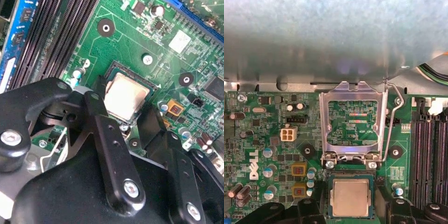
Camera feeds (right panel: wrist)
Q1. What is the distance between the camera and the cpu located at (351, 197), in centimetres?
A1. 14.9 cm

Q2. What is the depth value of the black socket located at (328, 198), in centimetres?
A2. 15.1 cm

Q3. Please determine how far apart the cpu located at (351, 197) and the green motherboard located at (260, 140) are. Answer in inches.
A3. 3.5 in

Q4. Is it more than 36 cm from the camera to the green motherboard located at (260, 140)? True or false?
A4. false

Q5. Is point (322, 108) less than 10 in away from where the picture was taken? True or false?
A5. true

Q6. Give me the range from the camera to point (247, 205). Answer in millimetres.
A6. 160 mm

